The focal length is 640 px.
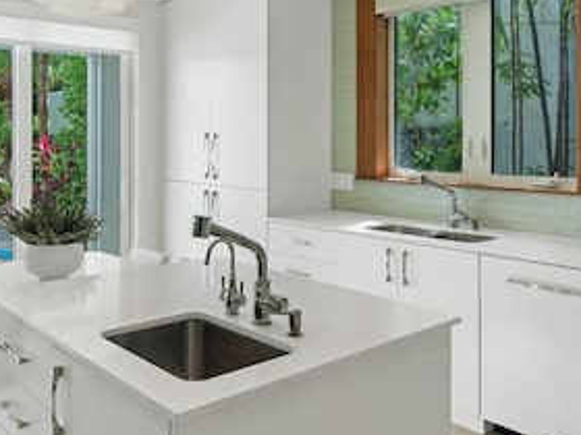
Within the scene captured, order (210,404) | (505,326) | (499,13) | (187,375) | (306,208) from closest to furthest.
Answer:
1. (210,404)
2. (187,375)
3. (505,326)
4. (499,13)
5. (306,208)

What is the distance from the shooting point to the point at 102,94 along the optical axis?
471 cm

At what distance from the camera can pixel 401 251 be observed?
3259mm

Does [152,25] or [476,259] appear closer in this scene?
[476,259]

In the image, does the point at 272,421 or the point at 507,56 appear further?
the point at 507,56

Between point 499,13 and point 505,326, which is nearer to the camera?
point 505,326

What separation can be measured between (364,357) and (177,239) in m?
3.29

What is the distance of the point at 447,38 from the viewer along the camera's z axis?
3.78 meters

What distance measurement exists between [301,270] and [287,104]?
1.04 meters

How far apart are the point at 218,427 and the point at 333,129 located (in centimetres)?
318

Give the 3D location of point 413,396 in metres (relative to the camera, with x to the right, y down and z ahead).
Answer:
(0.31, 0.45, 1.74)

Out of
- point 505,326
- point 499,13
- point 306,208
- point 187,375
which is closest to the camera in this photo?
point 187,375

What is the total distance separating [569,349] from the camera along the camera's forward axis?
9.16 ft

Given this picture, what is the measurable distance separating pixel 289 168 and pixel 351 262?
0.84 metres

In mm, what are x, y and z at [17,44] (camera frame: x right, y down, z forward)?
(-1865, -1182, 4077)

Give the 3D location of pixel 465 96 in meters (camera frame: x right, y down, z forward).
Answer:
(1.00, -0.71, 3.75)

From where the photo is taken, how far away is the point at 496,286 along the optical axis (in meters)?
2.97

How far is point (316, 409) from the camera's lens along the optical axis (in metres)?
1.50

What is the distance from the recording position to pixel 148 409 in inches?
51.5

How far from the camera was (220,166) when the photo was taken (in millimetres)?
4243

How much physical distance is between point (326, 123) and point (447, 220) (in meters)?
1.03

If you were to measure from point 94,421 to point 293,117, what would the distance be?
2.82 meters

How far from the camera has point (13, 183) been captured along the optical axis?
13.7 ft
